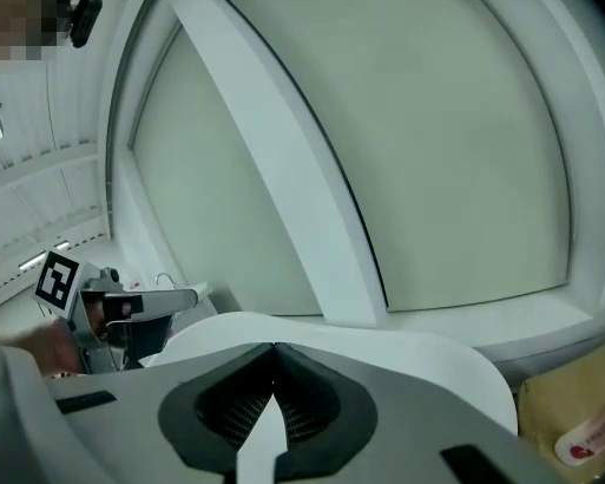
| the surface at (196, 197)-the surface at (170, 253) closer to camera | surface at (196, 197) |
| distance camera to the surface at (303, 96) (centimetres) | 60.5 |
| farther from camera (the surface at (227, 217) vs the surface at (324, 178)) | surface at (227, 217) |
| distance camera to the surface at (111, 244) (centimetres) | 338.0 |
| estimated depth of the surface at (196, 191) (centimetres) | 107.6 |
